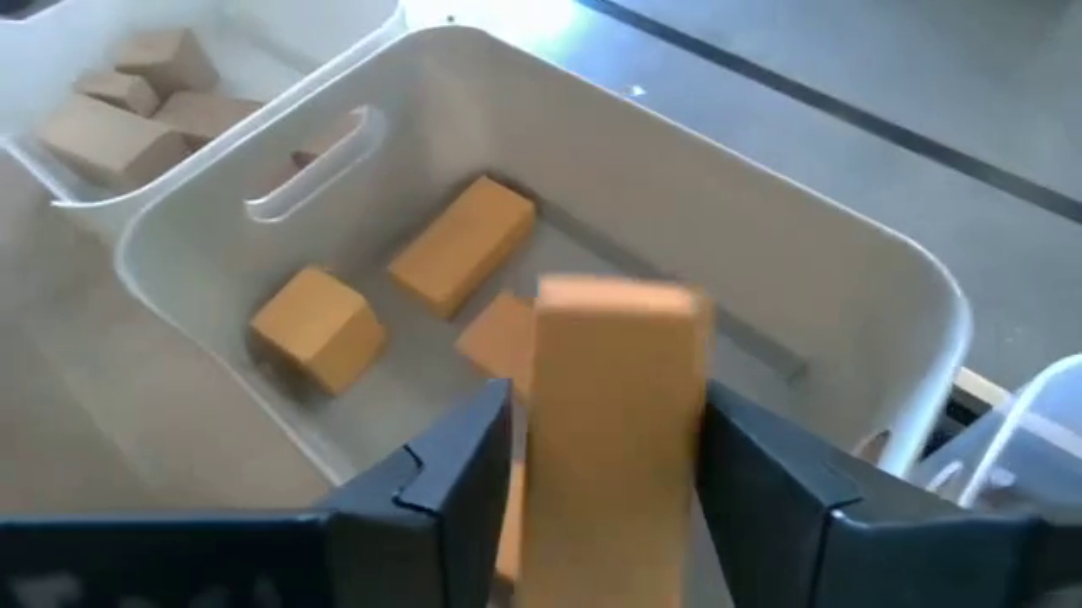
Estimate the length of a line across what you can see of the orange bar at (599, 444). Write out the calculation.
True size ≈ 2.7 cm
Endpoints: (528, 439), (693, 451)
Apparent size = sqrt((693 - 528)^2 + (451 - 439)^2) = 165 px
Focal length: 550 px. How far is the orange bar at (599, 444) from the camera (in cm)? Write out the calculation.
Depth = focal length * true size / apparent size = 550 * 2.7 / 165 = 9.0 cm
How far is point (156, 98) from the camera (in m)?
0.267
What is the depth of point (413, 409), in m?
0.205
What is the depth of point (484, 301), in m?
0.224
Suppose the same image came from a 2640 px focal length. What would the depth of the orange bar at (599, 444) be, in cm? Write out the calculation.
Depth = focal length * true size / apparent size = 2640 * 2.7 / 165 = 43.2 cm
